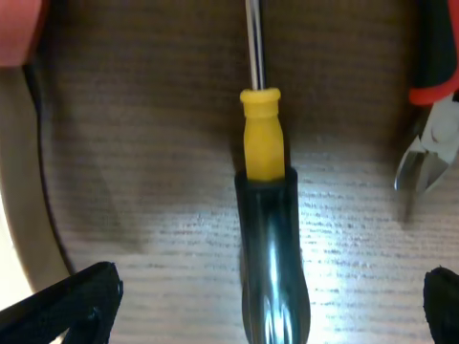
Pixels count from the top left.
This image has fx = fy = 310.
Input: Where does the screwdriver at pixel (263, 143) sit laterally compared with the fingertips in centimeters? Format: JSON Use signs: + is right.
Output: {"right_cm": -0.2}
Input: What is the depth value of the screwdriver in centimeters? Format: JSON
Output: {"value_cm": 8.5}
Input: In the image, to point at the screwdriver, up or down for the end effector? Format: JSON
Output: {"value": "up"}
